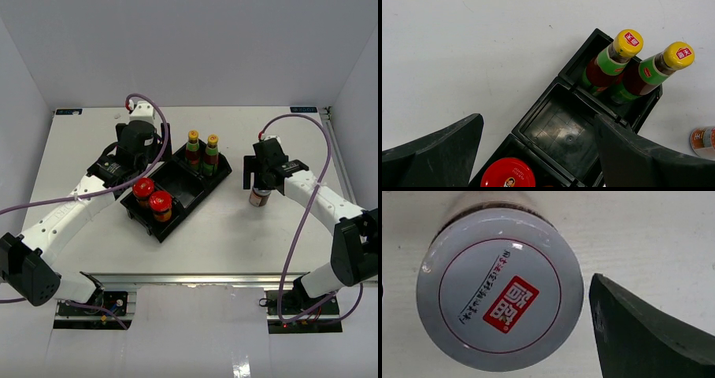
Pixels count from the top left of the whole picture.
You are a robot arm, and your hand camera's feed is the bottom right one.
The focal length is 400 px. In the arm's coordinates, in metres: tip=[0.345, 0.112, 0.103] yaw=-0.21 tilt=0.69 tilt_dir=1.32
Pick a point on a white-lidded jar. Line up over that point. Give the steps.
White-lidded jar: at (501, 302)
Spot straight below the gripper: (484, 286)
Error right in the picture ~ 0.007 m
Error up in the picture ~ -0.005 m
Picture right, in the arm's axes = (cos(yaw), sin(yaw)) = (cos(-0.21), sin(-0.21)) = (0.978, -0.208)
Picture up, in the arm's axes = (-sin(yaw), cos(yaw)) = (0.208, 0.978)
Move = error right * picture right + error up * picture up = 0.007 * (0.978, -0.208) + (-0.005) * (0.208, 0.978) = (0.006, -0.006) m
Target = tip + move = (0.345, 0.112) + (0.006, -0.006) = (0.351, 0.106) m
Distance to move = sqrt(0.006**2 + (-0.006)**2) = 0.008 m
Lined up before moving (within 0.02 m)? 0.008 < 0.02, so yes
